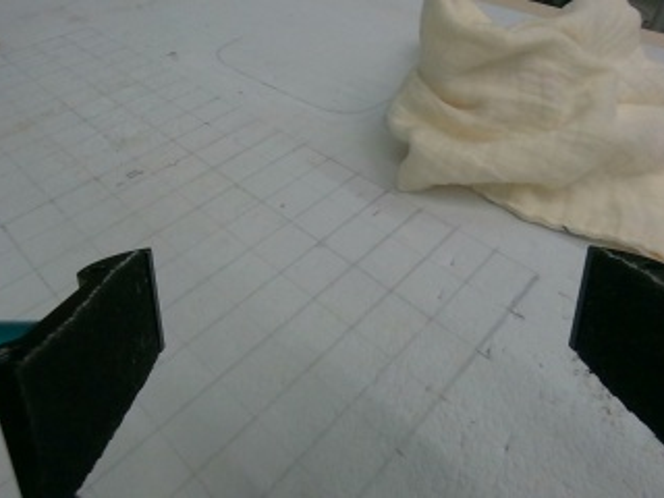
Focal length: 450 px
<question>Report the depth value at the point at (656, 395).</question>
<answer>0.076 m.</answer>
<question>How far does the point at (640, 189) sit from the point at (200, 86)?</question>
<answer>0.259 m.</answer>
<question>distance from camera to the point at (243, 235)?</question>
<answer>0.200 m.</answer>
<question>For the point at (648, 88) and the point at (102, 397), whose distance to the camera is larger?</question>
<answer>The point at (648, 88).</answer>
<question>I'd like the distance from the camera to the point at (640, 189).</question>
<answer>0.220 m.</answer>
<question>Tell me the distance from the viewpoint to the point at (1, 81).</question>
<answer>0.302 m.</answer>
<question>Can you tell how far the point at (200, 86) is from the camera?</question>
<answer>0.296 m.</answer>
